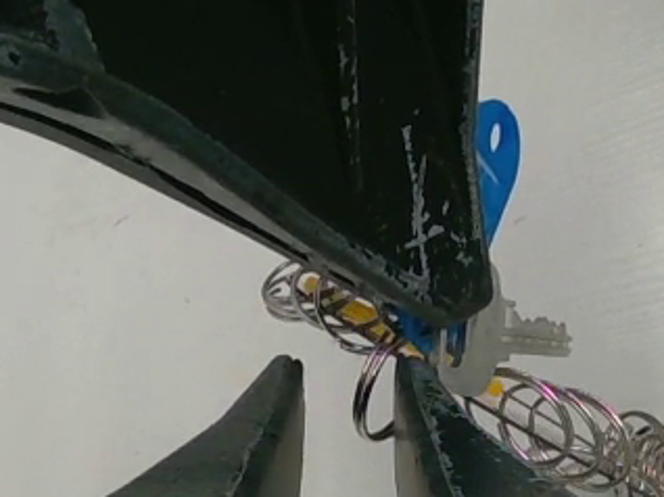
Of pixel (x=159, y=220) and pixel (x=364, y=157), the camera is farther from pixel (x=159, y=220).
Pixel (x=90, y=128) has a depth from the camera of 9.5 centimeters.
Pixel (x=303, y=230) sits 11.2 centimeters from the camera.
Looking through the camera, pixel (x=69, y=172) is about 56.1 centimeters away.
Measured from the camera, the closer of pixel (x=537, y=42) and pixel (x=117, y=312) is pixel (x=537, y=42).
